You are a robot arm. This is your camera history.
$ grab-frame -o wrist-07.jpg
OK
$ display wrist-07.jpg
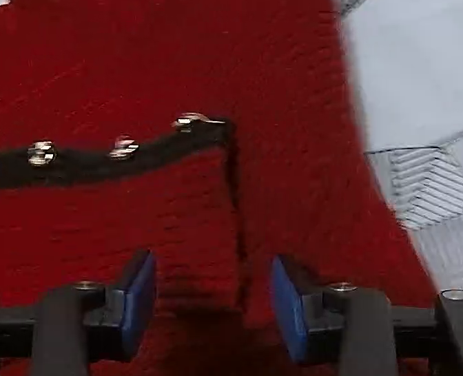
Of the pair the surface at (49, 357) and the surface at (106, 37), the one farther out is the surface at (106, 37).
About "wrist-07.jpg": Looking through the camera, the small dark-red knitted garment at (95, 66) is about 249 mm away.
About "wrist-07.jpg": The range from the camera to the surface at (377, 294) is 95 mm.
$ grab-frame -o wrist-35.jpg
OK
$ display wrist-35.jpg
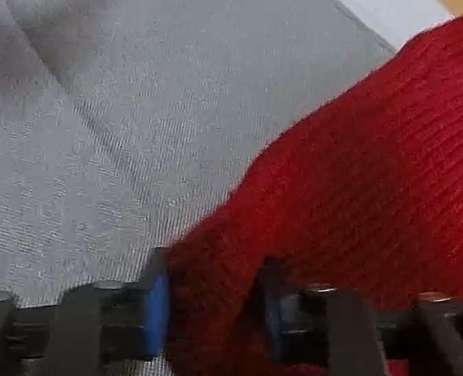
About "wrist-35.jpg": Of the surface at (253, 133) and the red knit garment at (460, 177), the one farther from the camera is the surface at (253, 133).
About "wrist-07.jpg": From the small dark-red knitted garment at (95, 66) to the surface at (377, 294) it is 198 mm.
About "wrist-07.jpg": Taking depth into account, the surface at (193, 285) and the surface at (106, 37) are 152 mm apart.
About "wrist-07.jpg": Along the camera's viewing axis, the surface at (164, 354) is 155 mm out.
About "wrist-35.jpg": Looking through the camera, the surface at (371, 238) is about 152 mm away.
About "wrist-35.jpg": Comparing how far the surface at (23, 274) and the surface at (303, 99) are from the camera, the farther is the surface at (303, 99).
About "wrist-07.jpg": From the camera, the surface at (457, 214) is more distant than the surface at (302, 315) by 99 mm.
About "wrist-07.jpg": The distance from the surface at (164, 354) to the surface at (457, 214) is 125 mm.
